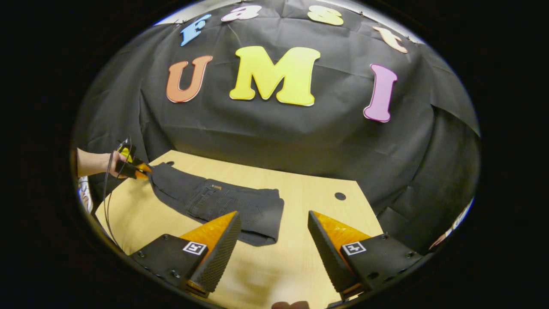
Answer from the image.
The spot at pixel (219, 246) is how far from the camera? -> 2.9 inches
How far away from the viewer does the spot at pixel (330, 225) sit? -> 4.1 inches
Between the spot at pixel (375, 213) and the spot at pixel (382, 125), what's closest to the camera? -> the spot at pixel (382, 125)
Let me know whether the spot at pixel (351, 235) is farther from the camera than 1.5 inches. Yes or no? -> yes
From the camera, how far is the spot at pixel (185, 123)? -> 25.0 inches
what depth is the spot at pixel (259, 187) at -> 21.5 inches
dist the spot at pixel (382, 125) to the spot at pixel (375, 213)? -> 27.8 inches
